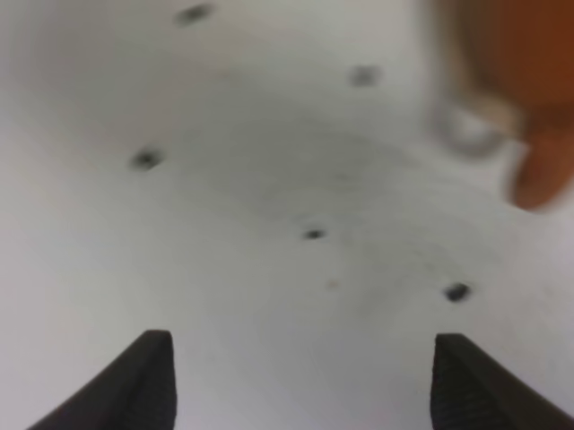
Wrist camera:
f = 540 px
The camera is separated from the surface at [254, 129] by 9.0 in.
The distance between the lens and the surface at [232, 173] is 9.2 in.
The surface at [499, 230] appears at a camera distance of 8.2 in.
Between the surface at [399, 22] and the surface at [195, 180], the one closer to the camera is the surface at [399, 22].
